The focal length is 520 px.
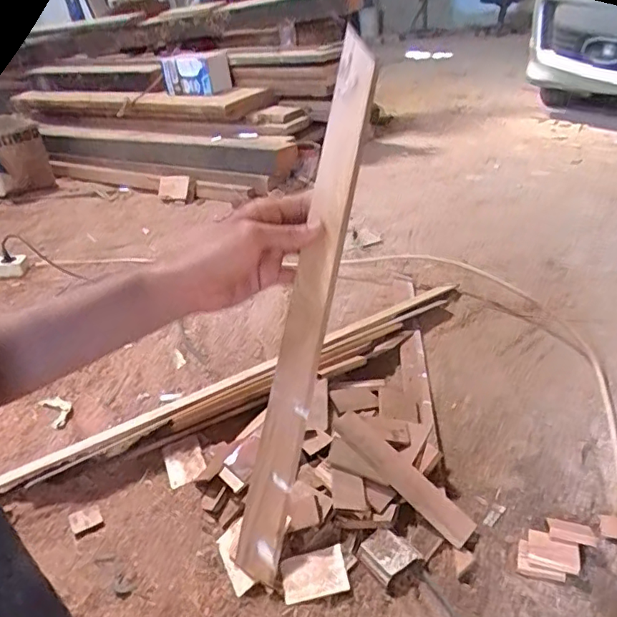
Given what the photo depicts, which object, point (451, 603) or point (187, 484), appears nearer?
point (451, 603)

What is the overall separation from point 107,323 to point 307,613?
13.85 inches

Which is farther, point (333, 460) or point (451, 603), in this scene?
point (333, 460)

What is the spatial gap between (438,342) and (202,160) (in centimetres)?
123.6

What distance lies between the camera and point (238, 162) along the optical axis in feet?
5.781

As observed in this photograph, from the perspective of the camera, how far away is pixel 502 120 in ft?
6.527

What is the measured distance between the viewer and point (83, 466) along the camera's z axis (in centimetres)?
71.9

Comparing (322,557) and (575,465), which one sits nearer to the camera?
(322,557)

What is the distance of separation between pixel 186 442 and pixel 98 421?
15.8 cm

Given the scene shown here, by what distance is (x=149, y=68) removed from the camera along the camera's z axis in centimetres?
215.6

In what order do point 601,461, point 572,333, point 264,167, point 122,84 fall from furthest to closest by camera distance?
point 122,84 → point 264,167 → point 572,333 → point 601,461

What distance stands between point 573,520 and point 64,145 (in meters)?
2.076

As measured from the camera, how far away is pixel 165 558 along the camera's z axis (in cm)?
59.5

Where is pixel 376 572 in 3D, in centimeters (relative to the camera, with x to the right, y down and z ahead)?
(7.1, 27.6, 54.6)

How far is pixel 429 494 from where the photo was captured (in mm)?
600

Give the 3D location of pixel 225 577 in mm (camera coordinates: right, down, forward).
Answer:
(-91, 294, 570)

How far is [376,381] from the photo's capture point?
2.482 ft

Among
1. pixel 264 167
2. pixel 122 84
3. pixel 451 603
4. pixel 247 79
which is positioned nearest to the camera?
pixel 451 603

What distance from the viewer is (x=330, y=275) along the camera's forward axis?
1.424 ft

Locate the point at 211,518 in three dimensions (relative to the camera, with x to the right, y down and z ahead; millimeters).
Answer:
(-117, 253, 631)

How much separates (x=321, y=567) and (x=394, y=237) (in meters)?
0.846

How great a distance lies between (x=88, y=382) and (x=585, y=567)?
0.756 meters

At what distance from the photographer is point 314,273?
0.441 meters
